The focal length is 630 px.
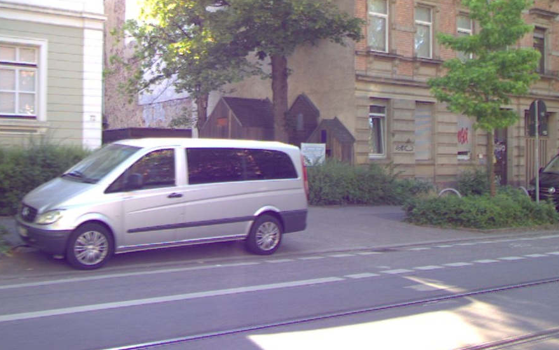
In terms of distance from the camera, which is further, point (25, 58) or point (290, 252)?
point (25, 58)

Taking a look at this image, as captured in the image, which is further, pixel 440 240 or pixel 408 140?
pixel 408 140

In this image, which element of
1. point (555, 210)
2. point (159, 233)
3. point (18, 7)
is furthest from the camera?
point (555, 210)

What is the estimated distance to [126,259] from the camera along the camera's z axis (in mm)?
9358

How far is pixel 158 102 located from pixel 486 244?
23.3m

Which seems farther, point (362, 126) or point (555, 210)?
point (362, 126)

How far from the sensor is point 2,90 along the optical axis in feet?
48.8

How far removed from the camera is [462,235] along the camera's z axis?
1380cm

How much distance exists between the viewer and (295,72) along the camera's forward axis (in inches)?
940

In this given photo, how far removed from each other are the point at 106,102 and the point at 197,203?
29.7 meters

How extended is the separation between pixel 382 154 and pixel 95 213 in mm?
14997

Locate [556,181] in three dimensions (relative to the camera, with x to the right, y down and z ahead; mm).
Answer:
(7396, 150, 17989)

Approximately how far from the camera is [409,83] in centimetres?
2353

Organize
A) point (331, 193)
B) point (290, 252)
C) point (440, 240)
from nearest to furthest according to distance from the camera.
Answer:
1. point (290, 252)
2. point (440, 240)
3. point (331, 193)

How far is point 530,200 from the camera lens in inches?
668

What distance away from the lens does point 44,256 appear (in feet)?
29.9

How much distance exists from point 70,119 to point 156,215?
723 cm

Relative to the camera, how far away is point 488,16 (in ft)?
53.7

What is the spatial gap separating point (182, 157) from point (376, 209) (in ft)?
27.4

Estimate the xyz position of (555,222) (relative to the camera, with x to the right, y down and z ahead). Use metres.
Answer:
(6.99, 1.15, 17.07)

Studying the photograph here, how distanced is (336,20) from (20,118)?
32.0 ft

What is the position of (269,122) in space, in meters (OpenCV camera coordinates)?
(-0.44, -1.93, 23.92)

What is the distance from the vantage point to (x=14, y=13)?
48.0ft
